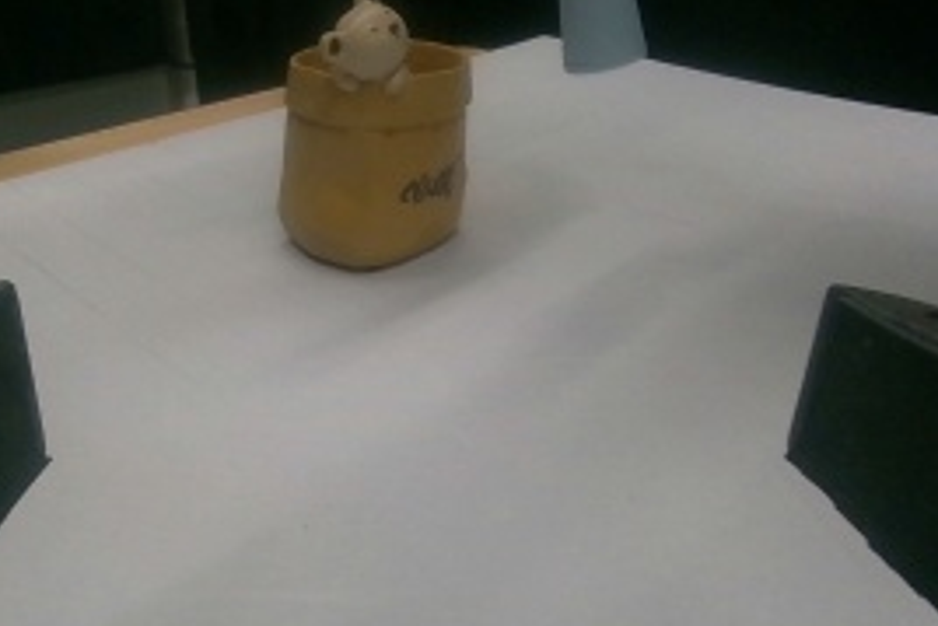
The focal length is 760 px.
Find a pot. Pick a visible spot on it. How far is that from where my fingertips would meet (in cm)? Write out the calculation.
Where the fingertips would meet: at (411, 324), depth ~ 10.8 cm
Pot: at (372, 155), depth ~ 42.5 cm
Ahead = object depth - fingertip depth = 42.5 - 10.8 = 31.7 cm
Right of the fingertips ~ -0.8 cm
Down from the fingertips ~ -10.8 cm
Total distance = sqrt(ahead**2 + right**2 + down**2) = sqrt(31.7**2 + (-0.8)**2 + (-10.8)**2) = 33.5 cm
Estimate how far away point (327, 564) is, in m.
0.263
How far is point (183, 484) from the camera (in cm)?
29.4
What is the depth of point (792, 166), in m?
0.594
